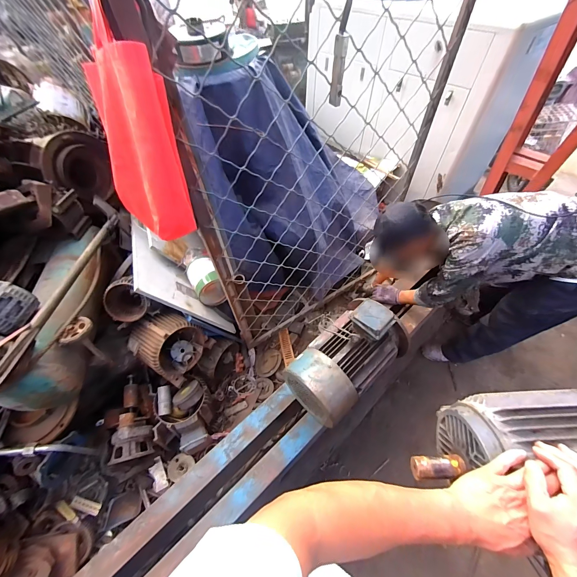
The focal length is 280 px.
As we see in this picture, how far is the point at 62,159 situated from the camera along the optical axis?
4.176 ft

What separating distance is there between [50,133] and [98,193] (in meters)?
0.30

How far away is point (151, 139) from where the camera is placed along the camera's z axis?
503 millimetres

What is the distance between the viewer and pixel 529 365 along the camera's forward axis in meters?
1.53

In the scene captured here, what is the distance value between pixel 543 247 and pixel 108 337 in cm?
170.6

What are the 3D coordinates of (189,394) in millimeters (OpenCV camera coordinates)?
(-442, 476, 1240)

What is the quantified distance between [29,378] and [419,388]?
5.544ft

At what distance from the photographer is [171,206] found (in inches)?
23.04

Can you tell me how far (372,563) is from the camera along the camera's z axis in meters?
1.06

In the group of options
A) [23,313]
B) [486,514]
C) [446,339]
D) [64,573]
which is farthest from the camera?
[446,339]

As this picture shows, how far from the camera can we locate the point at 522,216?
0.90 m

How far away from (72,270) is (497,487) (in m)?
1.36

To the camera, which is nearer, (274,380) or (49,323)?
(49,323)

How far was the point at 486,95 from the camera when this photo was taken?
1.59 metres

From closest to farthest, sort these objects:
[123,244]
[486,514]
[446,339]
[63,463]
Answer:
1. [486,514]
2. [63,463]
3. [123,244]
4. [446,339]

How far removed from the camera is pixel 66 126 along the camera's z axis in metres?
1.41

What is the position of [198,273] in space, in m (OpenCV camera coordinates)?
(-0.461, -0.077, 1.417)

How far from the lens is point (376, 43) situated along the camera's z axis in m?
0.73

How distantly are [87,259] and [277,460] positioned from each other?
3.534ft

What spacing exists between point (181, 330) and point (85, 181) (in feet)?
3.07

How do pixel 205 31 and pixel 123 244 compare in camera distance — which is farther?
pixel 123 244

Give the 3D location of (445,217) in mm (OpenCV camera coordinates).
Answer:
(571, -260, 1004)

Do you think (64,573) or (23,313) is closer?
(23,313)
